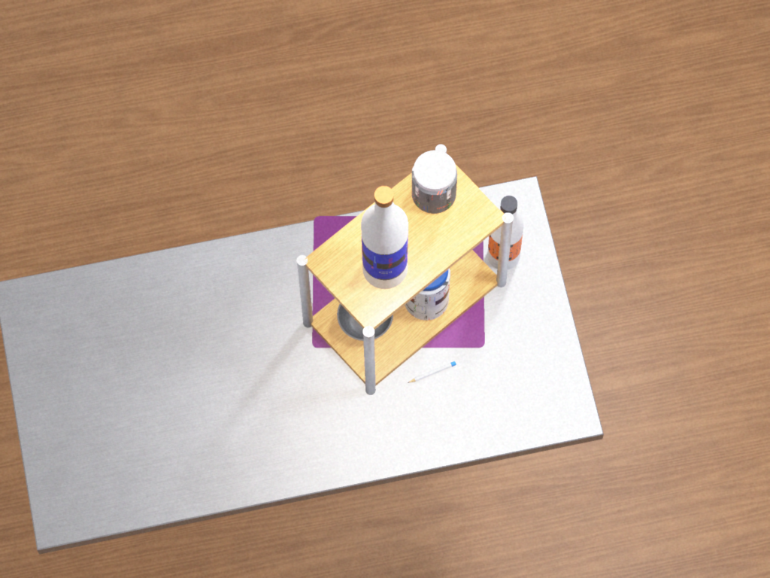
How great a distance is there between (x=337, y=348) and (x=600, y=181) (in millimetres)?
1297

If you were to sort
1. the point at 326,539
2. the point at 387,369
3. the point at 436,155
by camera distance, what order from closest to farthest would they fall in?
the point at 436,155 < the point at 387,369 < the point at 326,539

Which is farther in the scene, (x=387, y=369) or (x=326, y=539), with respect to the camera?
(x=326, y=539)

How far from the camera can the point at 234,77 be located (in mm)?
5510

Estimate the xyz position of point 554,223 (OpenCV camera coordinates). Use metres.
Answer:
(0.379, -0.147, 5.369)

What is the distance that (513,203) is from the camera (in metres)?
4.163

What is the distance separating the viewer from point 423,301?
422.6cm

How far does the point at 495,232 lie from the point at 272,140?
1315mm

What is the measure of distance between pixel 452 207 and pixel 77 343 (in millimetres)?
742

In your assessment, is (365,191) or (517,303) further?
(365,191)

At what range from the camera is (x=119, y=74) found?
5514 millimetres

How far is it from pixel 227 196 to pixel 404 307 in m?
1.166

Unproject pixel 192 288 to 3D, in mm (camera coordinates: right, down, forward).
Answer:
(-350, -1, 4356)

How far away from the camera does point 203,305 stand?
14.249ft

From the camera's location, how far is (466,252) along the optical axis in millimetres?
4068

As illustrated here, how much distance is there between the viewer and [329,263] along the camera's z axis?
405.8 cm

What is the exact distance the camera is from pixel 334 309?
432.5cm
